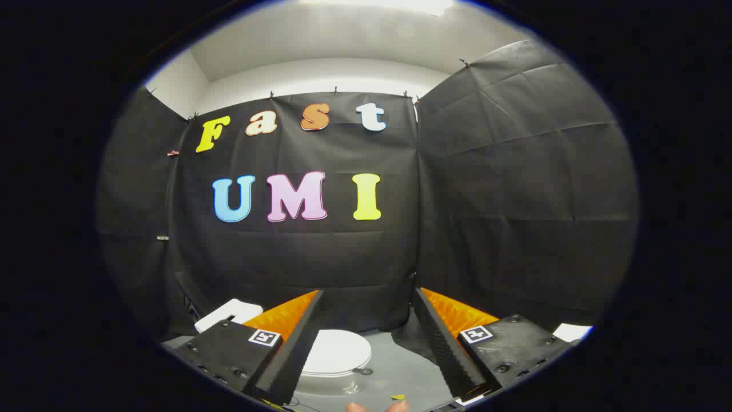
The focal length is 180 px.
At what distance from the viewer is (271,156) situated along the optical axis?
3.442ft

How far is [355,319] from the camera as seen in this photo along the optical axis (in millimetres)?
1101

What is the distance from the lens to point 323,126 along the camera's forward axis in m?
1.137

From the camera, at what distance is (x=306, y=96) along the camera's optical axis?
1.125m

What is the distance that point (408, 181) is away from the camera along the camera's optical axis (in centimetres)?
120.9

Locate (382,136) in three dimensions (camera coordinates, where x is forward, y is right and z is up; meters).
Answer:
(1.214, 0.078, 0.590)

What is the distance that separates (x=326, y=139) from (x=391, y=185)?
0.568 meters

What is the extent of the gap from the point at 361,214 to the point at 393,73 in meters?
1.580

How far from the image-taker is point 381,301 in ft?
3.729

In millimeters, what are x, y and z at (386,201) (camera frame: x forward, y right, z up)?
(1168, 95, 54)

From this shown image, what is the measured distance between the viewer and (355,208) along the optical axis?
1.127m

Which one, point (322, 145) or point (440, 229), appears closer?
point (440, 229)

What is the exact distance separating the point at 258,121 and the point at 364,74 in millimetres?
1050

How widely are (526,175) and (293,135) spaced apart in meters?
1.344

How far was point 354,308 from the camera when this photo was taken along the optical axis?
1.098m

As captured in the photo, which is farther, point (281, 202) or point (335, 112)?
point (335, 112)

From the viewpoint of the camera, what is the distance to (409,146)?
48.73 inches

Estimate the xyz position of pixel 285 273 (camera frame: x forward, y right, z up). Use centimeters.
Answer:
(101.6, -55.0, -47.3)

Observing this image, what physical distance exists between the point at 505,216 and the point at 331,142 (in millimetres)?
1115

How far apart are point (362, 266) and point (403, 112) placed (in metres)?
1.343

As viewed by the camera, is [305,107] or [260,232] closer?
[260,232]
